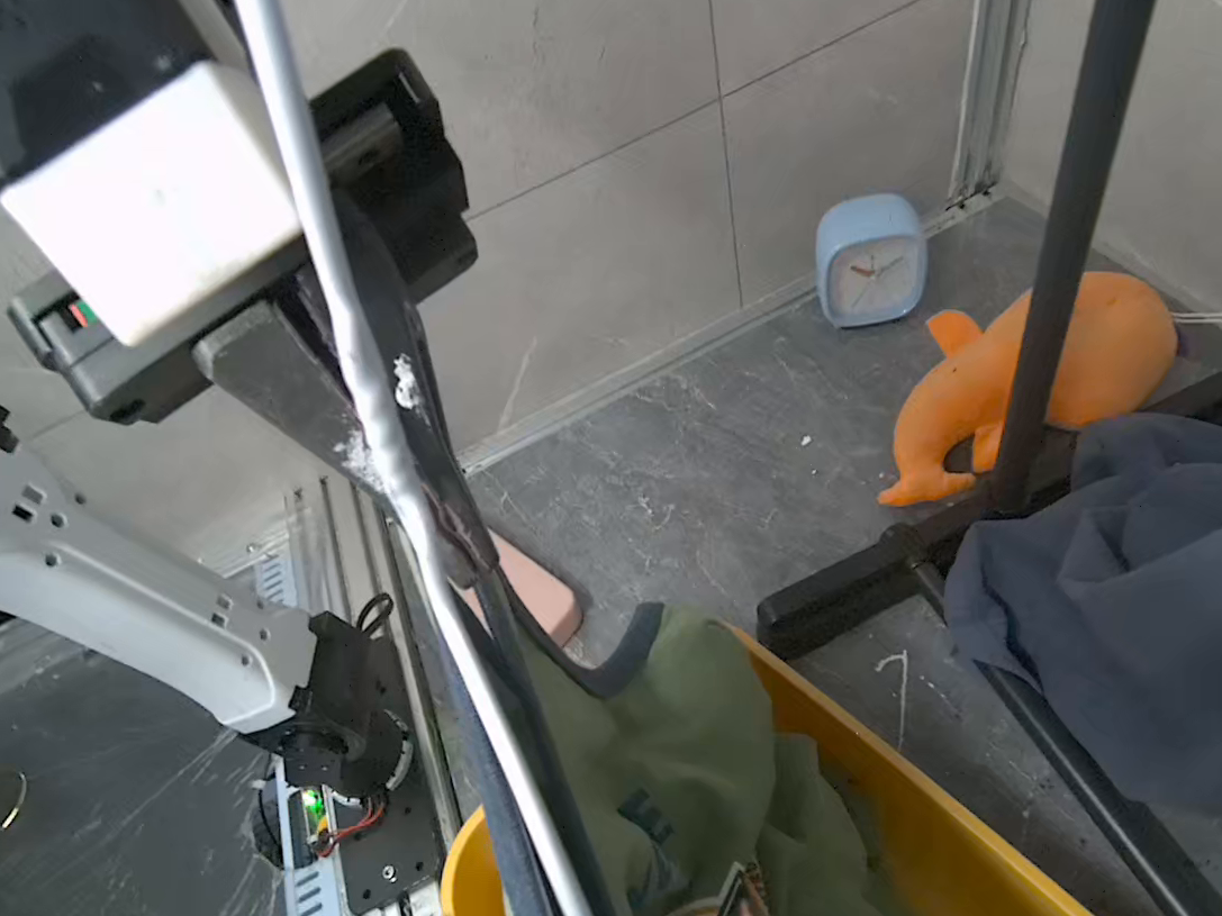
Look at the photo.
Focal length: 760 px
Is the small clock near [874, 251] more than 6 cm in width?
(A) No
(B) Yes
B
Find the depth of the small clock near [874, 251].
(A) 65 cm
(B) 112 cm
A
